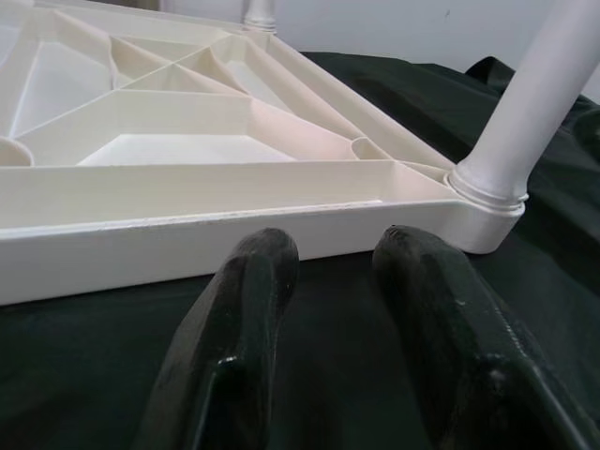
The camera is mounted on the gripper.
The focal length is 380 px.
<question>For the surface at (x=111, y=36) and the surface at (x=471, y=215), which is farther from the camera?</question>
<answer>The surface at (x=111, y=36)</answer>
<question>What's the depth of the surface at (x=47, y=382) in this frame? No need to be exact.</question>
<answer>0.12 meters</answer>
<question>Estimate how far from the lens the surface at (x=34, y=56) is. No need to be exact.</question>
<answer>0.36 meters</answer>
